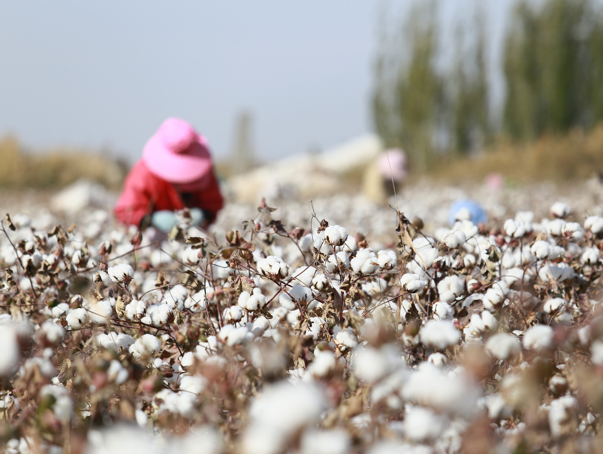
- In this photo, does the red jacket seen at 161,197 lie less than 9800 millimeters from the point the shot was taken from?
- Yes.
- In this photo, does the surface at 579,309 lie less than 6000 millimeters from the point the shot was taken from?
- Yes.
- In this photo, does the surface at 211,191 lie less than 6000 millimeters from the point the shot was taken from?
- Yes.
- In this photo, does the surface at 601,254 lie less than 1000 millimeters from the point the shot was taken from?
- No.
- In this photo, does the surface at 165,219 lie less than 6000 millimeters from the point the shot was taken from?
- Yes.
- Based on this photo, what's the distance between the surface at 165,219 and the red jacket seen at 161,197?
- ~9.2 inches
